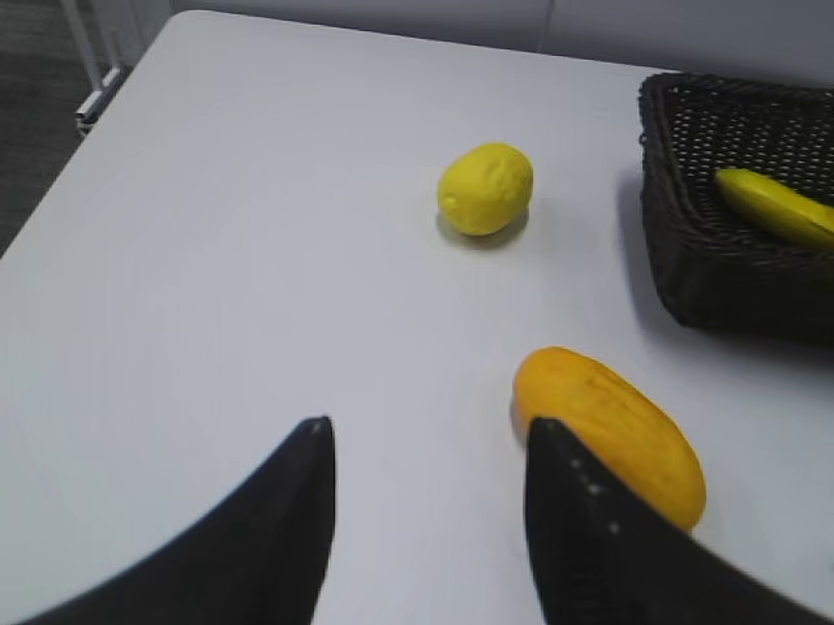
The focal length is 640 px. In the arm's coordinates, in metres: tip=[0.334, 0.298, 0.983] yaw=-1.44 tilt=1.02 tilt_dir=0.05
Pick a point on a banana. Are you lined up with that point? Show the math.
Banana: pixel (778, 208)
Where the gripper would land if it went straight down: below the image
Gap right in the image: about 0.279 m
Gap up in the image: about 0.286 m
Image right, in the arm's axes = (cos(yaw), sin(yaw)) = (cos(-1.44), sin(-1.44)) = (0.130, -0.991)
Image up, in the arm's axes = (-sin(yaw), cos(yaw)) = (0.991, 0.130)
Move = gap right * image right + gap up * image up = 0.279 * (0.130, -0.991) + 0.286 * (0.991, 0.130) = (0.320, -0.239) m
New position = tip + move = (0.334, 0.298) + (0.320, -0.239) = (0.654, 0.059) m
Length of the move = sqrt(0.320^2 + (-0.239)^2) = 0.399 m
Lined up (within 0.02 m)? 0.399 >= 0.02, so no
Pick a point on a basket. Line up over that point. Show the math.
Basket: pixel (723, 274)
Where the gripper would land if it went straight down: below the image
Gap right in the image: about 0.197 m
Gap up in the image: about 0.194 m
Image right, in the arm's axes = (cos(yaw), sin(yaw)) = (cos(-1.44), sin(-1.44)) = (0.130, -0.991)
Image up, in the arm's axes = (-sin(yaw), cos(yaw)) = (0.991, 0.130)
Move = gap right * image right + gap up * image up = 0.197 * (0.130, -0.991) + 0.194 * (0.991, 0.130) = (0.218, -0.170) m
New position = tip + move = (0.334, 0.298) + (0.218, -0.170) = (0.552, 0.128) m
Length of the move = sqrt(0.218^2 + (-0.170)^2) = 0.276 m
Already lined up (within 0.02 m)? 0.276 >= 0.02, so no
